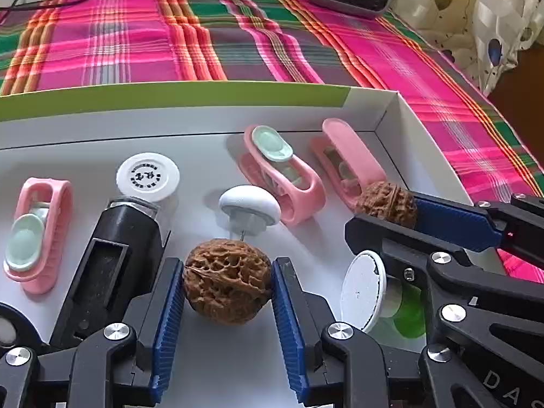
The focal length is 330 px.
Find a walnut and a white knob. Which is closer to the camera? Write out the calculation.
Walnut: pixel (225, 277), depth ≈ 10.3 cm
White knob: pixel (252, 209), depth ≈ 13.2 cm
Compare the depths: 10.3 < 13.2
Answer: walnut
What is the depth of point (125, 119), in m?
0.159
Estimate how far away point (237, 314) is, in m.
0.102
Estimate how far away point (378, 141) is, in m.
0.200
